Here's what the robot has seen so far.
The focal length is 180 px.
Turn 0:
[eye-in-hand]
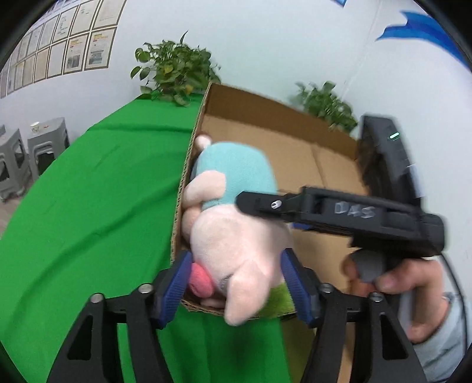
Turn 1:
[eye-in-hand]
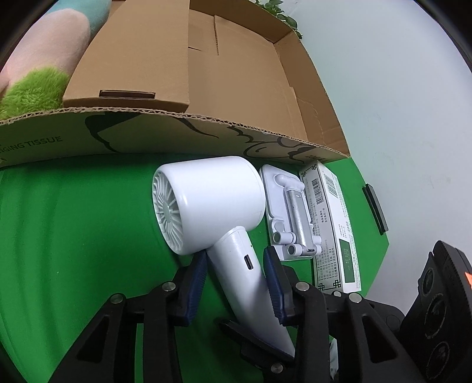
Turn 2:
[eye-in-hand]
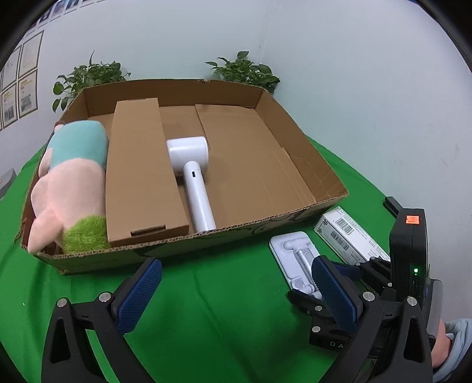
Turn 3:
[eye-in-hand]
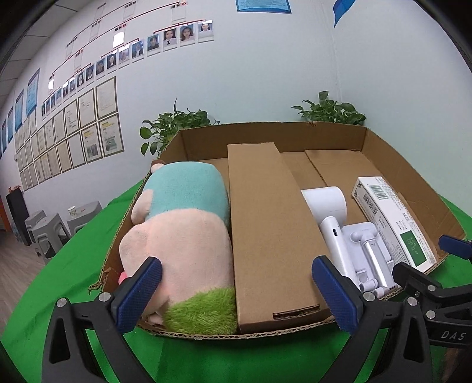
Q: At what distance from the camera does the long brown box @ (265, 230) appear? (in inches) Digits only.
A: 5.9
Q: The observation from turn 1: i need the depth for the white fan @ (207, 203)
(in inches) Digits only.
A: 3.7
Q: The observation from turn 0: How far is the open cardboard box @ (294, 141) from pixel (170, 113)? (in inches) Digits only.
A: 18.6
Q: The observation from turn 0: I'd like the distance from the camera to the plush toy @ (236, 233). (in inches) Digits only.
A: 5.3
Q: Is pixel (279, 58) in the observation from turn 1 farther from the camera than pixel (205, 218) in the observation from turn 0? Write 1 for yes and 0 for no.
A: 1
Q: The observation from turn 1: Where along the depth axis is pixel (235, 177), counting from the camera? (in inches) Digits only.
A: 4.3
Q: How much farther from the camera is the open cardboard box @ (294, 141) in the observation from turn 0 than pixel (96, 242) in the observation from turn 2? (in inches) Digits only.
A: 10.5
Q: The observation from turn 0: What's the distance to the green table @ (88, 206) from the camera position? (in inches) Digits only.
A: 7.8
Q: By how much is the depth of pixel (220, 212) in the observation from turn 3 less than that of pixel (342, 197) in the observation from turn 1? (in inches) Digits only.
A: 3.0
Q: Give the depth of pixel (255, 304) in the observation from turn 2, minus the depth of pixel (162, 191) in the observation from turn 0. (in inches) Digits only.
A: -4.4
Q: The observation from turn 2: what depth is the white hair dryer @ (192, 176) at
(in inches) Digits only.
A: 9.0
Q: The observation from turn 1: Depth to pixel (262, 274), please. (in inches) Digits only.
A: 4.2
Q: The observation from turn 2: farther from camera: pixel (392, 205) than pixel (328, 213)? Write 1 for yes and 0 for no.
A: 1
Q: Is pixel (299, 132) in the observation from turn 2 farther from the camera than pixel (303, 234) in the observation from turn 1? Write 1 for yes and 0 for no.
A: 1
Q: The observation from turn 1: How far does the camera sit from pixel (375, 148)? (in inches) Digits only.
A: 20.5
